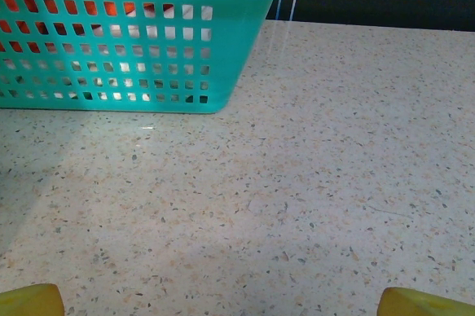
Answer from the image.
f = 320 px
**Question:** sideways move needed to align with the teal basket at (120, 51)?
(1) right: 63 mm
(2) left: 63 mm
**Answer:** (2) left: 63 mm

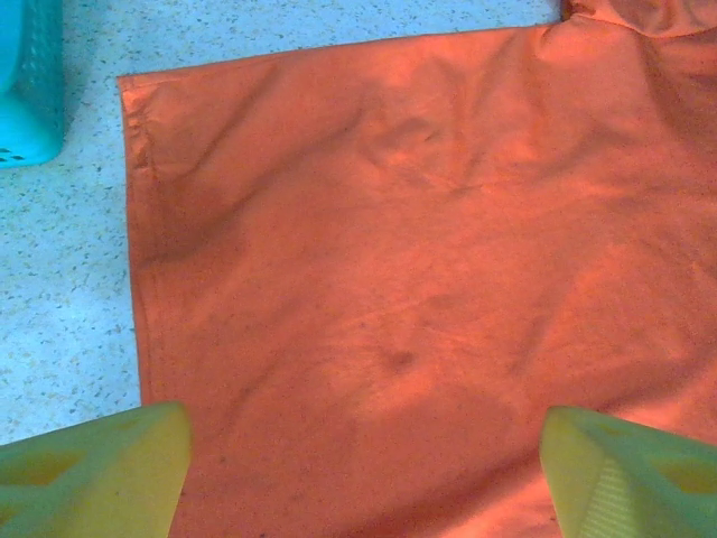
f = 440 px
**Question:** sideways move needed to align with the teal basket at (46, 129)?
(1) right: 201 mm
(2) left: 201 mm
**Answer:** (2) left: 201 mm

